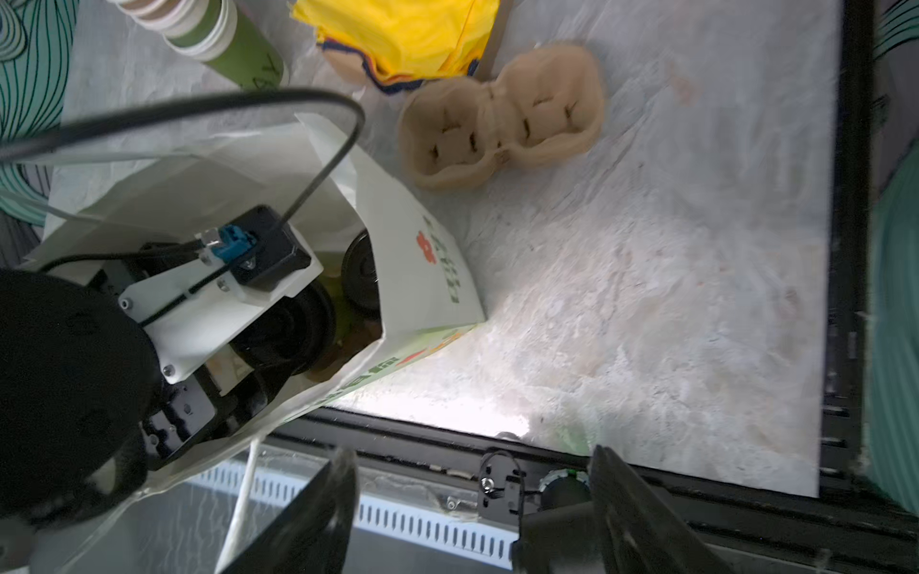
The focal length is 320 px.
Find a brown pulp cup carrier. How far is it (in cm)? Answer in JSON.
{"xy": [528, 118], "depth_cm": 36.9}
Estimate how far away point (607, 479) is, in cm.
8.6
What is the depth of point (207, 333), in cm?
15.6
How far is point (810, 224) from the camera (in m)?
0.341
